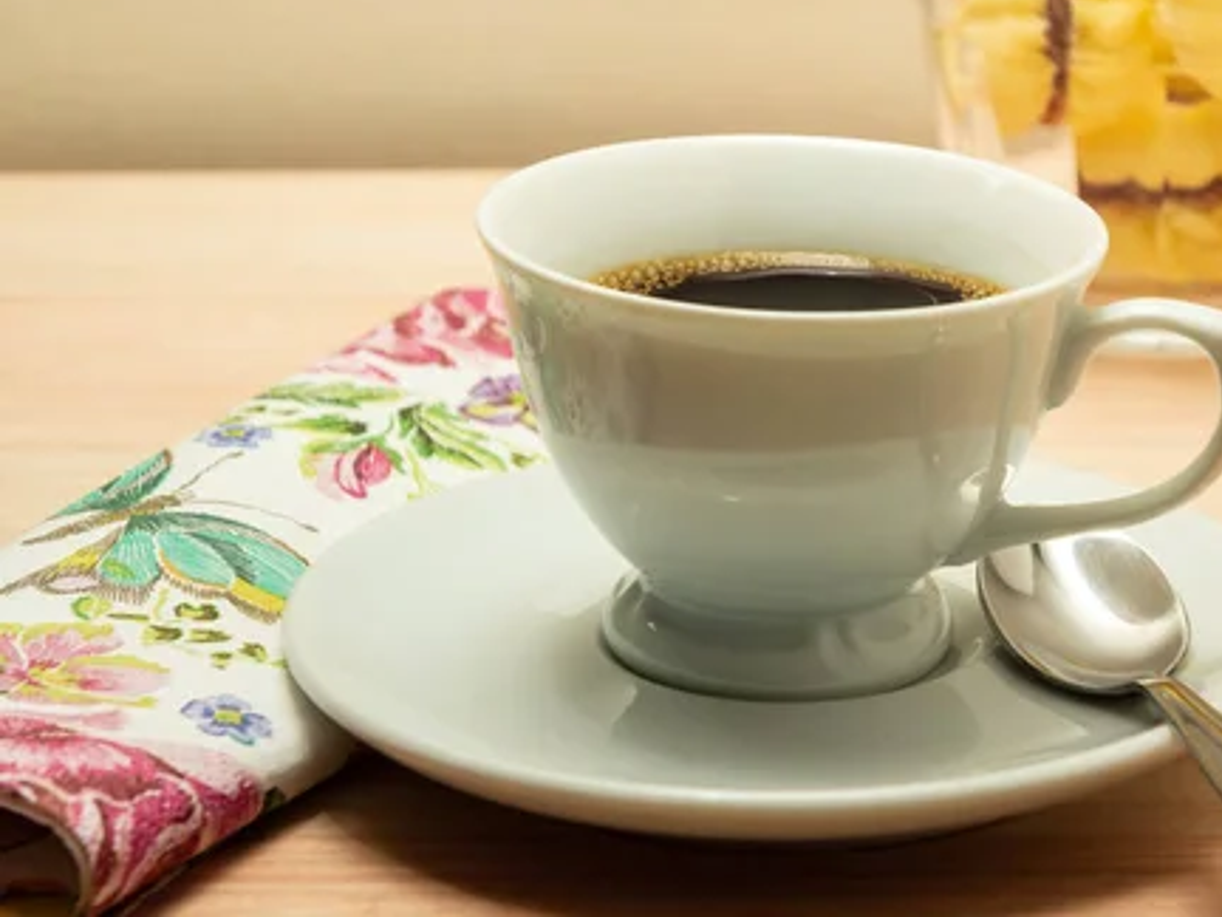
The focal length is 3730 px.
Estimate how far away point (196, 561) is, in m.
0.576
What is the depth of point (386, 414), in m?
0.654
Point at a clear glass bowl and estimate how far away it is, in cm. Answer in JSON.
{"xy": [1192, 125], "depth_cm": 72.1}
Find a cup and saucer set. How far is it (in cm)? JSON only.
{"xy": [776, 510], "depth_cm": 52.0}
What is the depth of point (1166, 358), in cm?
73.9
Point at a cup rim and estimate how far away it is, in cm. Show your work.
Pixel: (793, 315)
Opposite edges: (476, 225), (1104, 241)
Size in the image = sqrt((1104 - 476)^2 + (241 - 225)^2) = 628 px
True size ≈ 9.2 cm
Depth = focal length * true size / size in the image = 3730 * 9.2 / 628 = 54.6 cm
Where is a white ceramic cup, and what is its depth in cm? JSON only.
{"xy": [813, 403], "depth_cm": 51.0}
